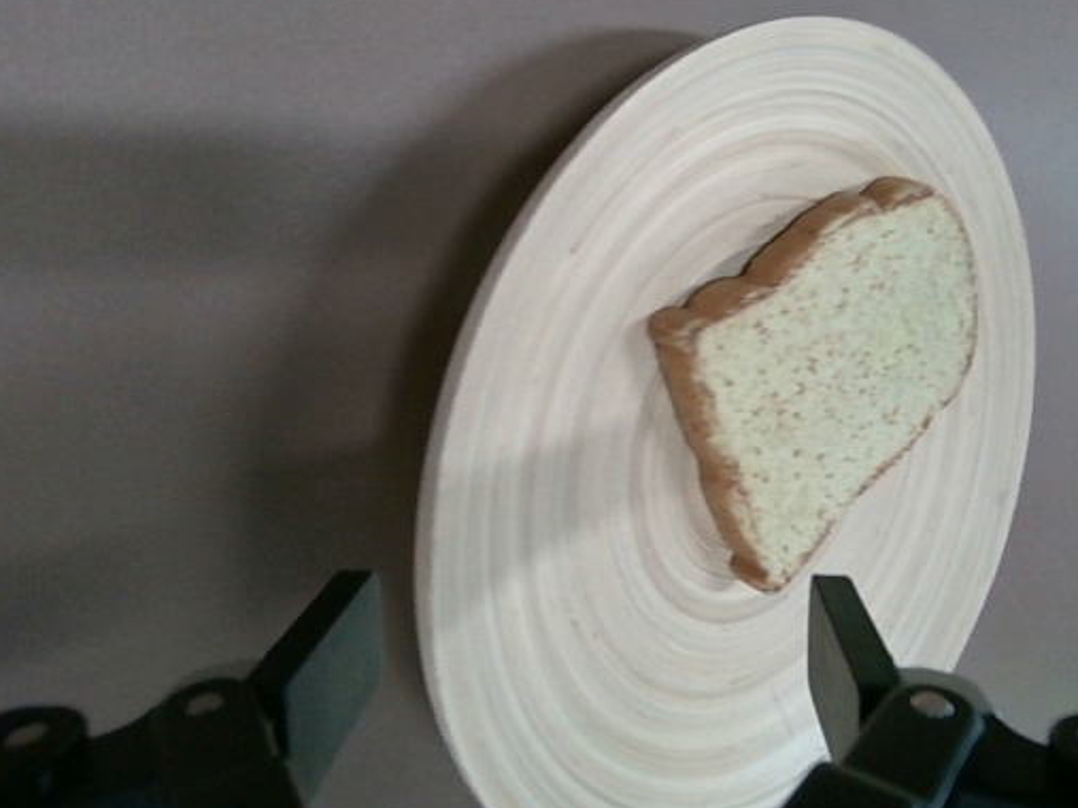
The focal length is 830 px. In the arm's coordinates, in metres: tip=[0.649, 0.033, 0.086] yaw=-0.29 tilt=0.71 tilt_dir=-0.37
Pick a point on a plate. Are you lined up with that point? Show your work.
Plate: pixel (611, 681)
Spot straight below the gripper: (464, 550)
Gap right in the image ≈ 0.059 m
Gap up in the image ≈ -0.068 m
Image right, in the arm's axes = (cos(yaw), sin(yaw)) = (cos(-0.29), sin(-0.29)) = (0.958, -0.286)
Image up, in the arm's axes = (-sin(yaw), cos(yaw)) = (0.286, 0.958)
Move = gap right × image right + gap up × image up = 0.059 × (0.958, -0.286) + (-0.068) × (0.286, 0.958) = (0.037, -0.082) m
Goal = tip + move = (0.649, 0.033) + (0.037, -0.082) = (0.686, -0.049) m
Length of the move = √(0.037² + (-0.082)²) = 0.090 m
Lined up (within 0.02 m)? 0.090 ≥ 0.02, so no
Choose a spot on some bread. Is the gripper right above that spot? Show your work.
Bread: pixel (811, 364)
Spot straight below the gripper: (464, 550)
Gap right in the image ≈ 0.140 m
Gap up in the image ≈ 0.027 m
Image right, in the arm's axes = (cos(yaw), sin(yaw)) = (cos(-0.29), sin(-0.29)) = (0.958, -0.286)
Image up, in the arm's axes = (-sin(yaw), cos(yaw)) = (0.286, 0.958)
Move = gap right × image right + gap up × image up = 0.140 × (0.958, -0.286) + 0.027 × (0.286, 0.958) = (0.142, -0.014) m
Goal = tip + move = (0.649, 0.033) + (0.142, -0.014) = (0.791, 0.019) m
Length of the move = √(0.142² + (-0.014)²) = 0.143 m
Lined up (within 0.02 m)? 0.143 ≥ 0.02, so no
